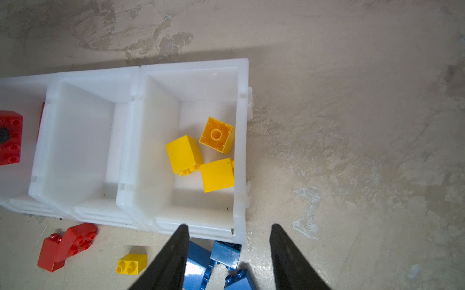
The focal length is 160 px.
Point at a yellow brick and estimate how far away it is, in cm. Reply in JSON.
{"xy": [217, 170], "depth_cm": 19.7}
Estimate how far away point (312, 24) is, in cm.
23.3
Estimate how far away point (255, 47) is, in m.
0.244
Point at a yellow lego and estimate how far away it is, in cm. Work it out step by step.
Location: (218, 134)
Opposite edges: (213, 148), (224, 122)
Apparent size = sqrt((224 - 213)**2 + (148 - 122)**2) = 28 px
Real size ~ 3.2 cm
Depth = focal length * real size / apparent size = 160 * 3.2 / 28 = 18.3 cm
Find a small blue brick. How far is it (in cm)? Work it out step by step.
Location: (226, 251)
Opposite edges: (211, 252), (239, 258)
Apparent size = sqrt((239 - 211)**2 + (258 - 252)**2) = 29 px
Real size ~ 3.2 cm
Depth = focal length * real size / apparent size = 160 * 3.2 / 29 = 17.7 cm
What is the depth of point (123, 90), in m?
0.224
